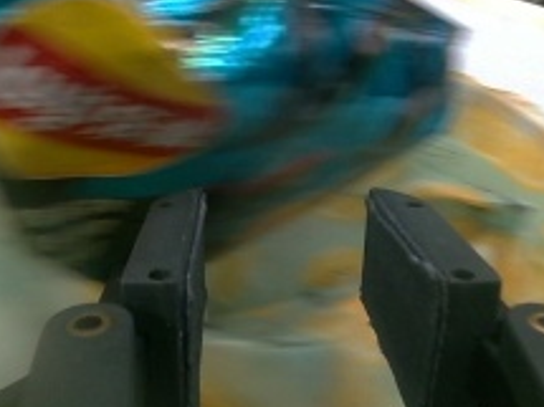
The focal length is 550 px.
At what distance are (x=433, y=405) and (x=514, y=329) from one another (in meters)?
0.018

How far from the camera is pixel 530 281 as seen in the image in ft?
0.734

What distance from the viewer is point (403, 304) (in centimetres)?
8.6

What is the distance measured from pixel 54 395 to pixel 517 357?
5.2 cm

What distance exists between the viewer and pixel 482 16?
1.444 feet

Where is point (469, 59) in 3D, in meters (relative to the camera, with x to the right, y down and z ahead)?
(0.139, -0.102, 0.397)

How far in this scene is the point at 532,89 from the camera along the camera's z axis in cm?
36.6

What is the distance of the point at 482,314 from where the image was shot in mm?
74

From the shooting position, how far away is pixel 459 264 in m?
0.078

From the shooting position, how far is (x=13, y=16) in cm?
10.7

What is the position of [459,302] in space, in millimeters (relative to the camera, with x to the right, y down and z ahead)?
(24, 13, 74)

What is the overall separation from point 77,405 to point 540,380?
0.049m

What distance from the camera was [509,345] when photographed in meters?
0.069

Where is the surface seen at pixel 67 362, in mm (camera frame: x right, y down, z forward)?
(-23, 18, 60)

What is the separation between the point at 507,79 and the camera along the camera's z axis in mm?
376
